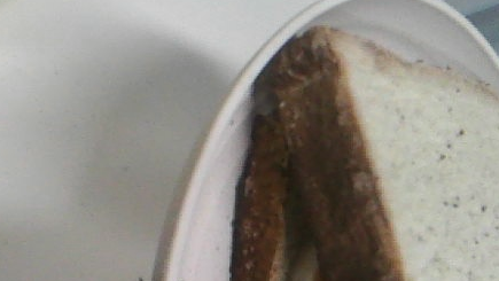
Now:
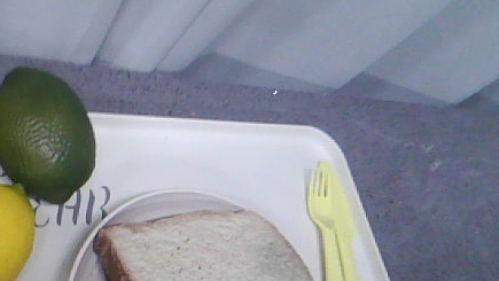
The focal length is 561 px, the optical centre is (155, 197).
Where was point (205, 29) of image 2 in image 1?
out of view
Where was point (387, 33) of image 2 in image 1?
out of view
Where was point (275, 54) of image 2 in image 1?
out of view
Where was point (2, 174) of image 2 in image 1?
out of view
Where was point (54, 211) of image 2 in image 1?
out of view
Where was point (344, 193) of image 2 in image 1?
hidden
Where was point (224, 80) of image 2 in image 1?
out of view
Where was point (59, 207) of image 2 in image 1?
out of view
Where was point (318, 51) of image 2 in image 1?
out of view
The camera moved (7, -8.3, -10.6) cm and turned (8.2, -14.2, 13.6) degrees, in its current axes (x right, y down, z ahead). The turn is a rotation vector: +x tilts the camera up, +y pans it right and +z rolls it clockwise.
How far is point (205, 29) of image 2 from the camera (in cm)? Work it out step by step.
Same point in image 1: out of view, so can't triangulate
Depth by eye ≈ 44.2 cm
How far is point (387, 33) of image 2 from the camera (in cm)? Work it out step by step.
Same point in image 1: out of view, so can't triangulate
Depth by eye ≈ 51.3 cm
